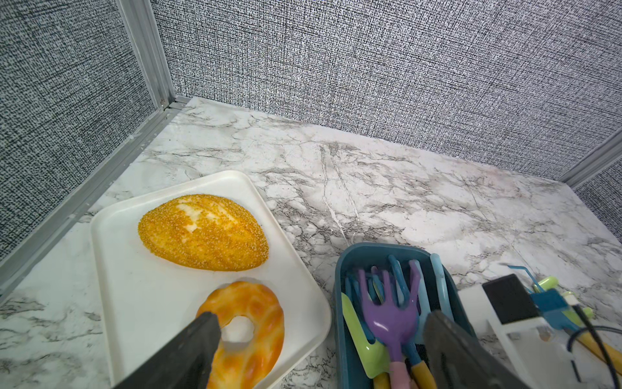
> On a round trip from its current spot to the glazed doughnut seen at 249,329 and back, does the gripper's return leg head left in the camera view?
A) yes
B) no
B
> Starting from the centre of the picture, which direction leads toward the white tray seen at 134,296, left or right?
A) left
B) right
A
